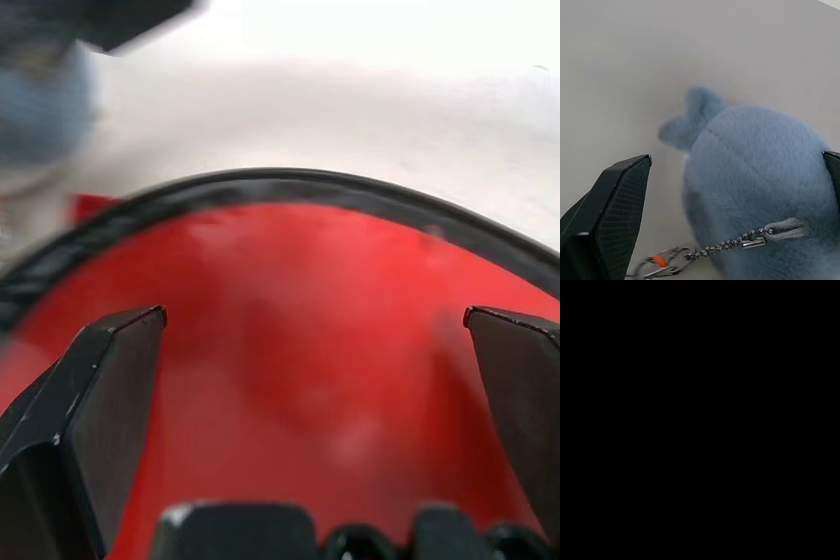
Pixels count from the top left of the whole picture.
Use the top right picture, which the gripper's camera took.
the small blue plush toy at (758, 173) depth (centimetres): 9
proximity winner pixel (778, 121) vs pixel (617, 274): pixel (617, 274)
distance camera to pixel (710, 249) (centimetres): 9
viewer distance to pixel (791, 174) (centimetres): 9
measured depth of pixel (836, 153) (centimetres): 9
